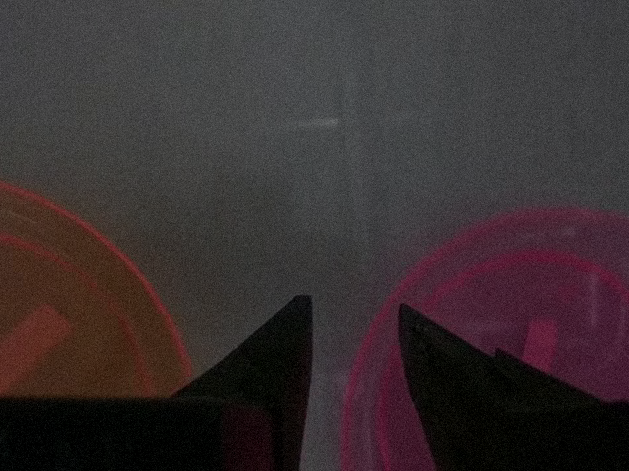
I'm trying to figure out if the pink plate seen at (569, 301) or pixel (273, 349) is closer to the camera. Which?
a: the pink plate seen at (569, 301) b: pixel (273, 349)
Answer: b: pixel (273, 349)
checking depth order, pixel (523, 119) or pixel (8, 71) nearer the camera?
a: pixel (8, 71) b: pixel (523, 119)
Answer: a: pixel (8, 71)
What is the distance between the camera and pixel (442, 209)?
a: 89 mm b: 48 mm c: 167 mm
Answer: c: 167 mm
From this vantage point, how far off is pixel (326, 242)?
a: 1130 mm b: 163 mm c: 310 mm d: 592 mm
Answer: b: 163 mm
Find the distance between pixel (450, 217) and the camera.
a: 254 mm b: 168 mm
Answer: b: 168 mm
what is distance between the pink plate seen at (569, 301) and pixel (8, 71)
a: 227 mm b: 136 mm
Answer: a: 227 mm
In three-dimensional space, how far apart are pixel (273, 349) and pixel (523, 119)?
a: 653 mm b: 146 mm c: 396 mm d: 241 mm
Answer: b: 146 mm
